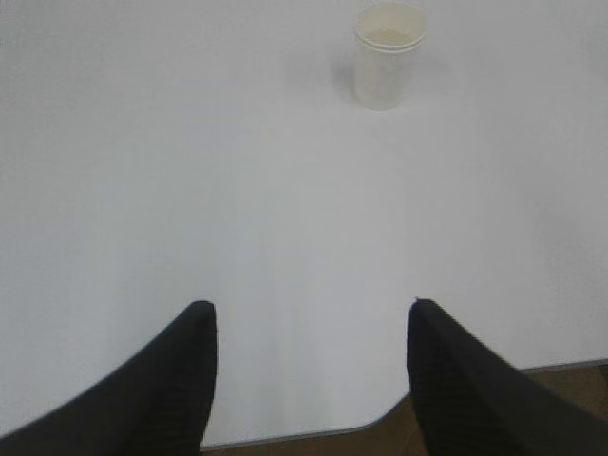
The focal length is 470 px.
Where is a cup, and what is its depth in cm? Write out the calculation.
Position in the image: (389, 28)
Edges: (357, 56), (413, 56)
Apparent size = 413 − 357 = 56 px
Actual size ≈ 5.4 cm
Distance = focal length × actual size ÷ apparent size = 470 × 5.4 ÷ 56 = 45.3 cm
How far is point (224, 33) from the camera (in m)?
0.576
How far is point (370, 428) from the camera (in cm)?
32.7
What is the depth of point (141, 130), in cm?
48.3
